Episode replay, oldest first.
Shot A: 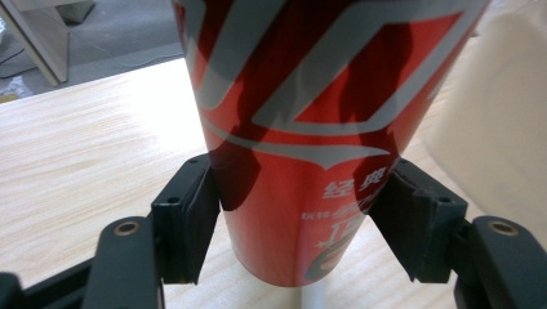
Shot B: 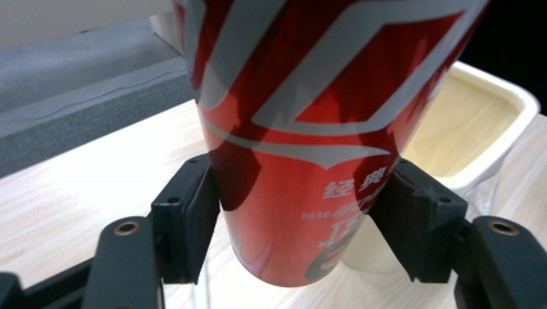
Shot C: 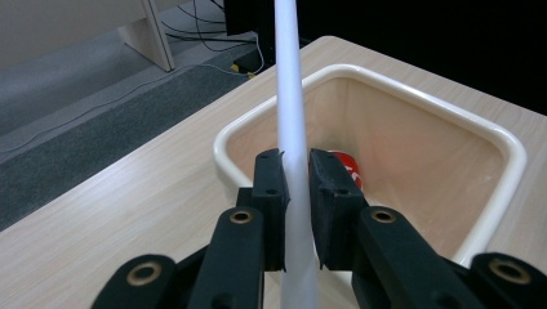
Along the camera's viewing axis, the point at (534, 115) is 41.2 centimetres out.
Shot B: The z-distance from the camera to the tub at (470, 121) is 26.0 centimetres.
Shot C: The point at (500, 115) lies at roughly 41.4 centimetres from the camera.
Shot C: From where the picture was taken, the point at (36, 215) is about 32.1 centimetres away.
